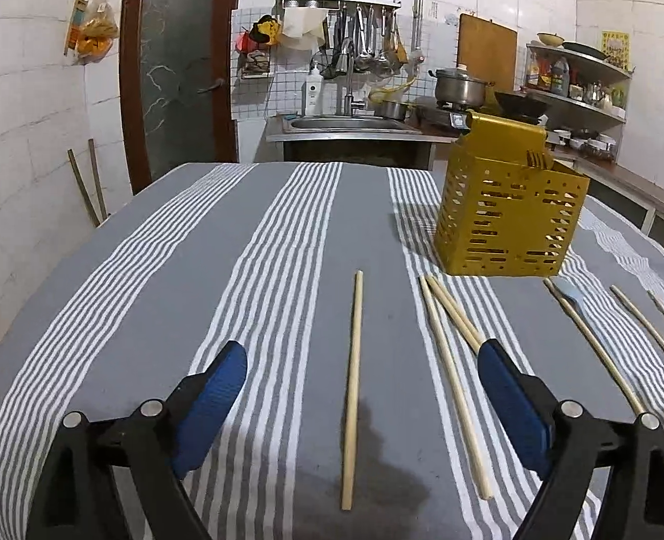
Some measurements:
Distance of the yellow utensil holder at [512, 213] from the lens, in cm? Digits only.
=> 27.4
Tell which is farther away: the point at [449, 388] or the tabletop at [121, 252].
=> tabletop at [121, 252]
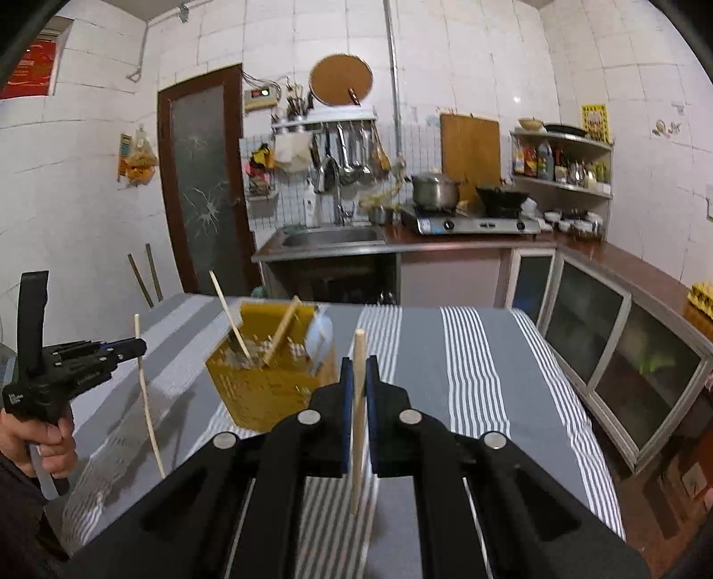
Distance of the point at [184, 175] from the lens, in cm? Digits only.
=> 143.4
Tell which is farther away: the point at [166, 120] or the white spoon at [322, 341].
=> point at [166, 120]
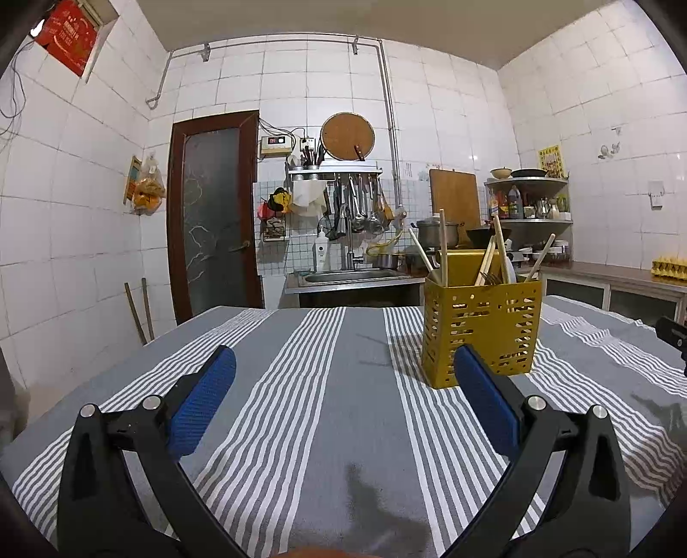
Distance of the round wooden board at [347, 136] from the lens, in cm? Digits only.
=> 161.8
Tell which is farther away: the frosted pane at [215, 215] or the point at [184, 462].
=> frosted pane at [215, 215]
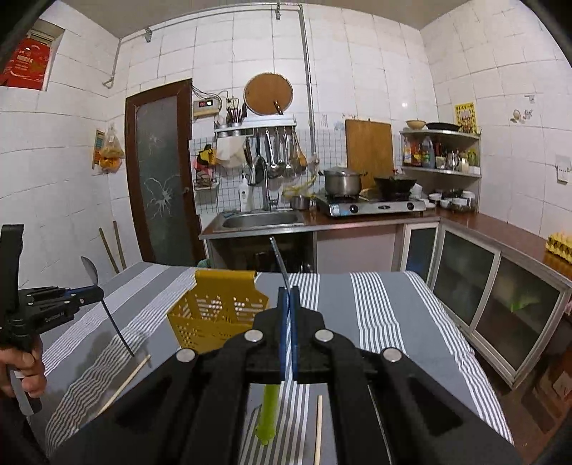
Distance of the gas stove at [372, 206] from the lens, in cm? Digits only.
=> 124.2
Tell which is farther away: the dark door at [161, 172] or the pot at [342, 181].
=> dark door
